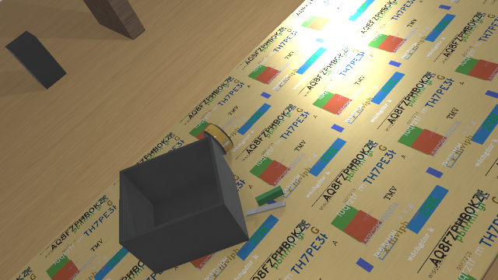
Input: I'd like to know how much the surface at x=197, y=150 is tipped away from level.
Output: 90 deg.
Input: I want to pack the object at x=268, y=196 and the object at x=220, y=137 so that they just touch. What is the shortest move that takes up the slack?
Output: 16.3 cm.
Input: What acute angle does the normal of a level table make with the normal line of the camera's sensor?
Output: 43 deg.
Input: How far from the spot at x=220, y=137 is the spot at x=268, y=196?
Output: 20.1 cm.
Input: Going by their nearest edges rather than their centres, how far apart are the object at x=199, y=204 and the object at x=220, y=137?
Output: 5.0 cm.
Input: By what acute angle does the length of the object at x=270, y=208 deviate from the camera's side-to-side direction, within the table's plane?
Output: 6 deg.
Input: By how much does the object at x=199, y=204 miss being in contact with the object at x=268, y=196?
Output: 4.0 cm.
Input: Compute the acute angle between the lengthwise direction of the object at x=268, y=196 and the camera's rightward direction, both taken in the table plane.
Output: 19 deg.
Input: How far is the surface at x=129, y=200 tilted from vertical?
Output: 0 deg.
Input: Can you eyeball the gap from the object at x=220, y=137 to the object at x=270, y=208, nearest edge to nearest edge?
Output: 17.3 cm.
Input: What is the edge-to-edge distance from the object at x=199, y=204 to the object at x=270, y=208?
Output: 0.7 cm.
